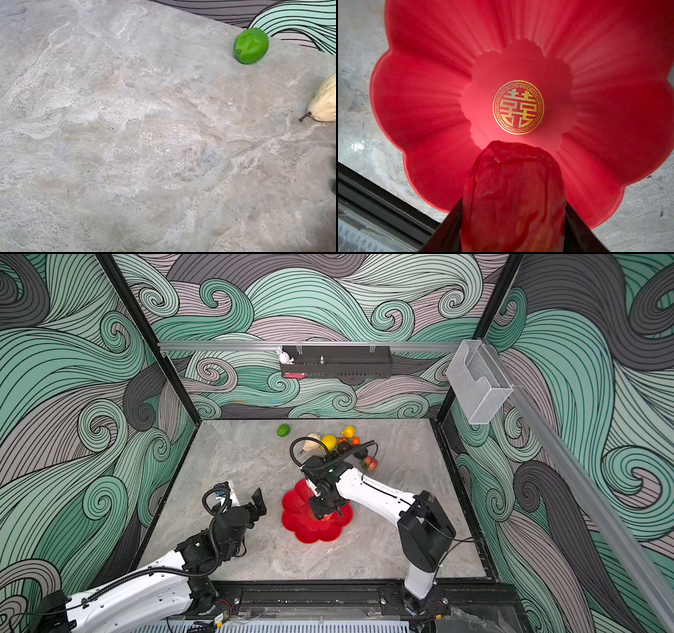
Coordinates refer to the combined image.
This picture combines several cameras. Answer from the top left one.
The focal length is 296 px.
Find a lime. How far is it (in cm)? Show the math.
Position in the image: (250, 46)
Edge pixels: (237, 59), (264, 32)
Size in the image = sqrt((264 - 237)**2 + (59 - 32)**2) = 38 px
True size ~ 6.1 cm
Depth = focal length * true size / size in the image = 296 * 6.1 / 38 = 47.5 cm
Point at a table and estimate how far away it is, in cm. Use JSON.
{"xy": [61, 136], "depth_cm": 32.7}
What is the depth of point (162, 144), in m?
0.348
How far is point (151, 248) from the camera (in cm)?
26.8
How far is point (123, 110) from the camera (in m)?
0.371
